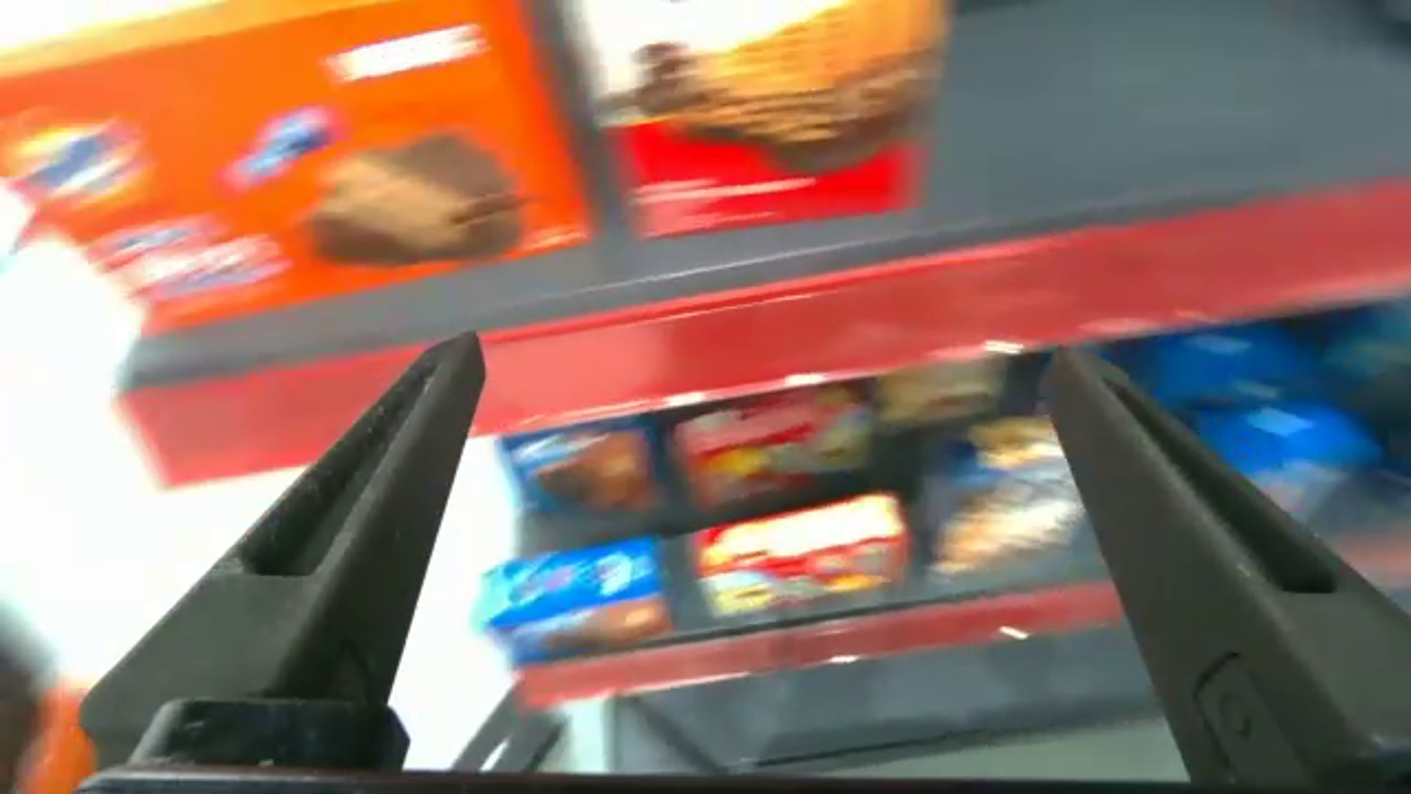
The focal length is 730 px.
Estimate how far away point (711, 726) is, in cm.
85.9
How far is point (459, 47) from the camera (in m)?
0.190
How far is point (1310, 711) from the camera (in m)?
0.068
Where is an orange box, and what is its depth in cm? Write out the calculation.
Position in the image: (287, 153)
Edges: (31, 199), (544, 91)
Apparent size = √((544 - 31)² + (199 - 91)²) = 524 px
True size ≈ 15.8 cm
Distance = focal length × true size / apparent size = 730 × 15.8 / 524 = 22.0 cm
